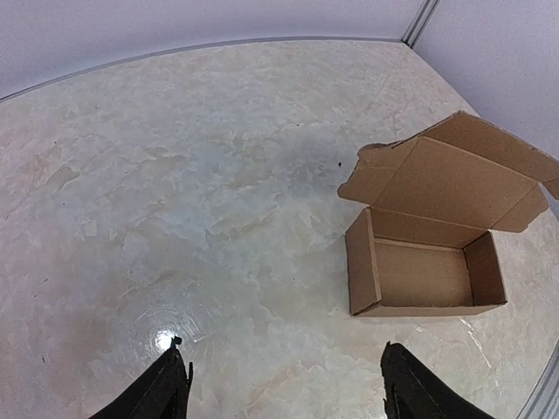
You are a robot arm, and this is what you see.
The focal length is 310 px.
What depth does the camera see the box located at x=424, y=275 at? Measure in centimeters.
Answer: 32.0 cm
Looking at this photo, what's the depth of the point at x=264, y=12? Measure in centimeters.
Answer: 49.0 cm
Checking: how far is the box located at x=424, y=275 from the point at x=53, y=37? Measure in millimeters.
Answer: 598 mm
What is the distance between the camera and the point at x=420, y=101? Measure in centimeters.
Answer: 52.3 cm
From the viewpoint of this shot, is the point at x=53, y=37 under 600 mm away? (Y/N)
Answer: Y
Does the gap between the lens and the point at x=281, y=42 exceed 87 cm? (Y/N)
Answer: N
